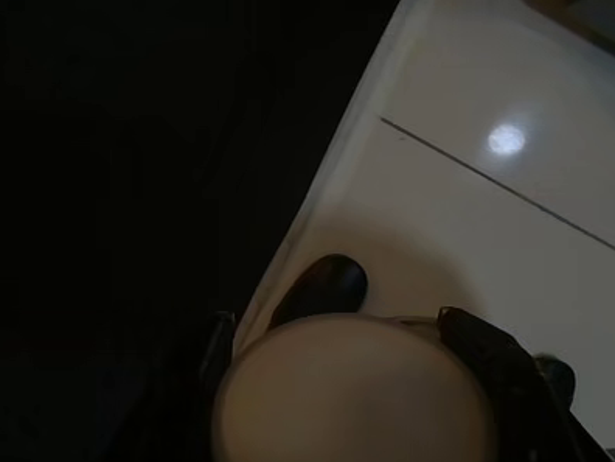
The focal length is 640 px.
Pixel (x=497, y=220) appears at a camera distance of 689mm.
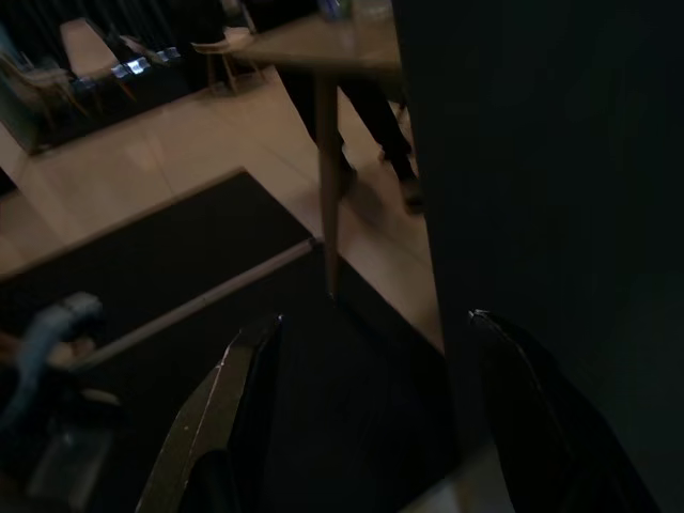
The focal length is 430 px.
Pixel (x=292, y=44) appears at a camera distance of 799mm.
